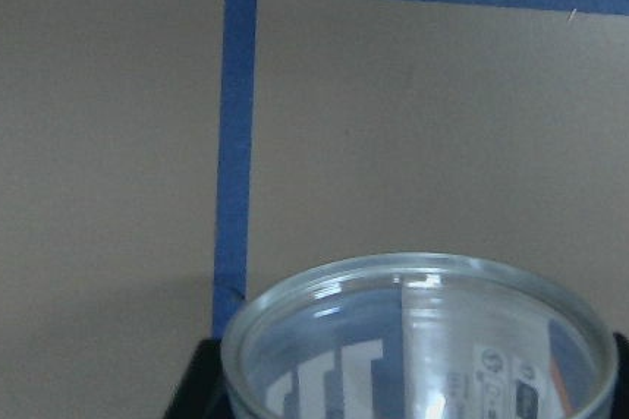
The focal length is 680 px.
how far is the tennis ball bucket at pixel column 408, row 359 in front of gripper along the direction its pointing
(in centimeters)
0.7 centimeters
